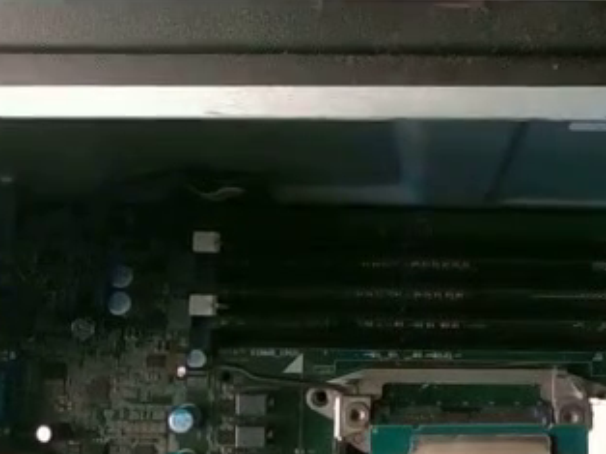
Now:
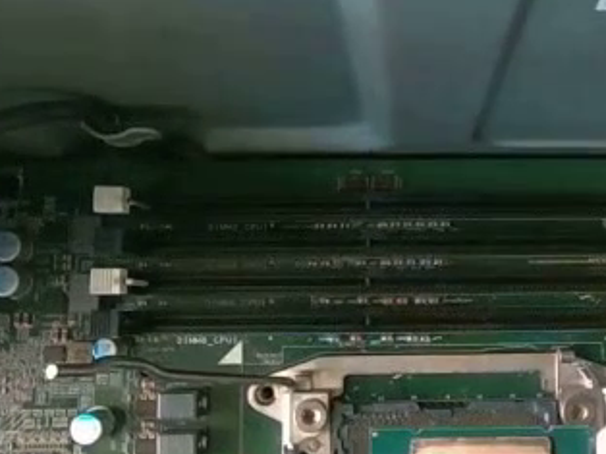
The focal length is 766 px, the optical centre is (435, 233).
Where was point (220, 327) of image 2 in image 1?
[286, 343]
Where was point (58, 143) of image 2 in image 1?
[164, 196]
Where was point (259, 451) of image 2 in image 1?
[315, 442]
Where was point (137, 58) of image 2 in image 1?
[242, 145]
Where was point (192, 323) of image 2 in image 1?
[263, 339]
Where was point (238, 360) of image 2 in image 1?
[299, 369]
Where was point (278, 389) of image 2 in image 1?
[331, 393]
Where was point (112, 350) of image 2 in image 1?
[203, 359]
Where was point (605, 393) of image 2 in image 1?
[592, 402]
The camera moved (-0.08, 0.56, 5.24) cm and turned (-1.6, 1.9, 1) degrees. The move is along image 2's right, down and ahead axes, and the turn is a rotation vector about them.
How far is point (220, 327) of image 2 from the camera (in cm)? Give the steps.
Match in image 1: (286, 343)
Lens distortion: small
Without the rotation = (286, 343) rotated by (1.6, -1.9, -1) degrees = (262, 325)
Disparity in x = 262 − 220 = 42 px
Pixels from centre = 262 − 435 = -173 px
Depth = (focal length × move right − pixels from centre × move ahead) ÷ disparity = (766 × (-0.08) − (-173) × 5.24) ÷ 42 = (-61.28 − (-906.52)) ÷ 42 = 845.24 ÷ 42 = 20.1 cm
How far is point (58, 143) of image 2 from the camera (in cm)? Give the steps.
Match in image 1: (164, 196)
Lens distortion: small
Without the rotation = (164, 196) rotated by (1.6, -1.9, -1) degrees = (134, 179)
Disparity in x = 134 − 58 = 76 px
Pixels from centre = 134 − 435 = -301 px
Depth = (focal length × move right − pixels from centre × move ahead) ÷ disparity = (766 × (-0.08) − (-301) × 5.24) ÷ 76 = (-61.28 − (-1577.24)) ÷ 76 = 1515.96 ÷ 76 = 19.9 cm
